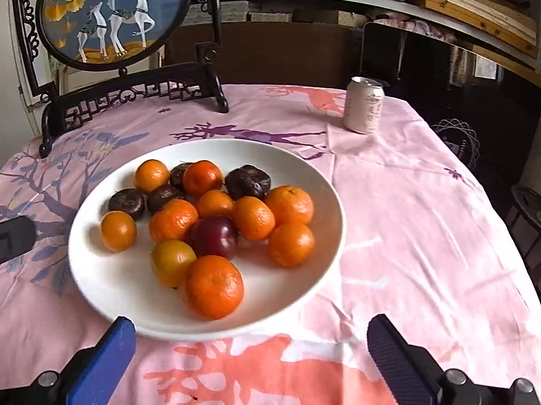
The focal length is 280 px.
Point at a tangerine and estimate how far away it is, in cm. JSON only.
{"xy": [212, 287], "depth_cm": 18.1}
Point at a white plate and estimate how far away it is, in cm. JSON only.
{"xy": [117, 283], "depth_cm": 21.8}
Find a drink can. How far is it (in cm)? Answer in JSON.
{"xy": [363, 102], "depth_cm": 39.4}
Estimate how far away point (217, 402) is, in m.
0.164
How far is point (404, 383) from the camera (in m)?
0.075
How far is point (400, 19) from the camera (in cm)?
82.1
